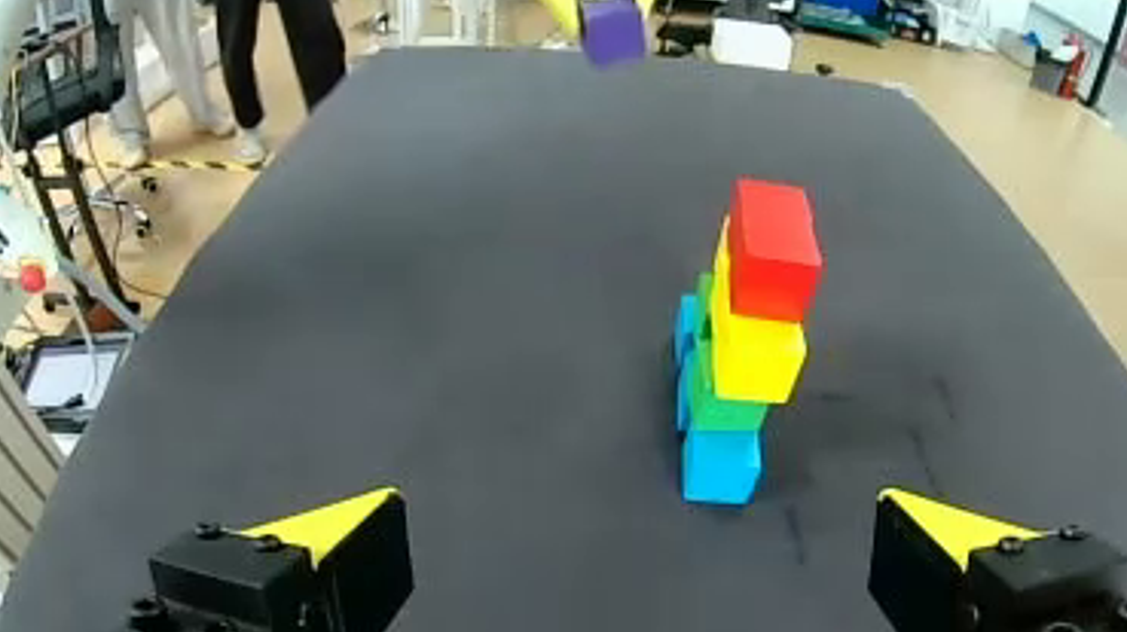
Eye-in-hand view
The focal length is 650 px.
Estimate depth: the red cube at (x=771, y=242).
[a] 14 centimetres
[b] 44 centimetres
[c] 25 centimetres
c

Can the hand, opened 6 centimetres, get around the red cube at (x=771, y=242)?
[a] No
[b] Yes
b

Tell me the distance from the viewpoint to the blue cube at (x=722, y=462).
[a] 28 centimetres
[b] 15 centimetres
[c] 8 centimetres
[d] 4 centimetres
a

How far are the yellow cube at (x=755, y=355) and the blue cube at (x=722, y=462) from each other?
6 centimetres

